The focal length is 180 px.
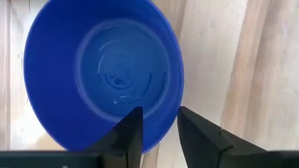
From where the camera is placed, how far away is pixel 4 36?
19.9cm

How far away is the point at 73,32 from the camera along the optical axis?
14.3 cm

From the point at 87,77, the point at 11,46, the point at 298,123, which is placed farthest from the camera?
the point at 11,46

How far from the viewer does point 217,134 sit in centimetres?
6.9

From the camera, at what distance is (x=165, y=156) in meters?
0.162

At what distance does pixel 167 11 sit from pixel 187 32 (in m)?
0.024

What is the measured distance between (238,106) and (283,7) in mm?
74

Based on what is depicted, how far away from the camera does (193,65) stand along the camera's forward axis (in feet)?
0.476

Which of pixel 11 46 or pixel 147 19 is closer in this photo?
pixel 147 19

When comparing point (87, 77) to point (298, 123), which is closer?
point (298, 123)

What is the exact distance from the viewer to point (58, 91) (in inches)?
5.65

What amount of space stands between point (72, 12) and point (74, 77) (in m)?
0.054

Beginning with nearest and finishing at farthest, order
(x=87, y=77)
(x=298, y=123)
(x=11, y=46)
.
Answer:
(x=298, y=123), (x=87, y=77), (x=11, y=46)

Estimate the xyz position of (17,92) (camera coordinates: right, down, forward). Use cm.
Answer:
(-15.3, 1.0, 20.4)

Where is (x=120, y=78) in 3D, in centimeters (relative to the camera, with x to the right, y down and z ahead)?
(-2.6, -0.5, 16.1)

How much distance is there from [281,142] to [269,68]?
56 millimetres

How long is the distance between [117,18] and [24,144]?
0.189 metres

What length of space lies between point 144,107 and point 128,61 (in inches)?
1.68

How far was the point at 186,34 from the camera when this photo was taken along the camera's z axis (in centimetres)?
14.3

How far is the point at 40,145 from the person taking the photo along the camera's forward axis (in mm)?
205

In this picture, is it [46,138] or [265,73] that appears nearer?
[265,73]

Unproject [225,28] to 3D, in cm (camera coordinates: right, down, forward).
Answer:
(5.6, -4.1, 13.5)

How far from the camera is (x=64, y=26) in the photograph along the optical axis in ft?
0.440
